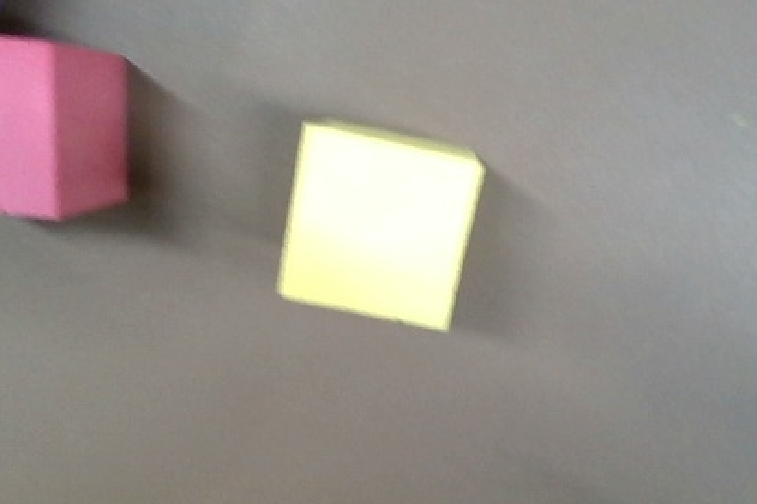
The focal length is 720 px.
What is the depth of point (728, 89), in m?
0.296
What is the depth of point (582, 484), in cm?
34.1
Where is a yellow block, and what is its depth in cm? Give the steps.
Position in the image: (381, 224)
Edge pixels: (289, 205), (470, 242)
Span in pixels = √((470 - 289)² + (242 - 205)²) = 185 px
Real span ≈ 6.3 cm
Depth = focal length × real span / span in pixels = 720 × 6.3 / 185 = 24.5 cm
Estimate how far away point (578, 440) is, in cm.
33.5
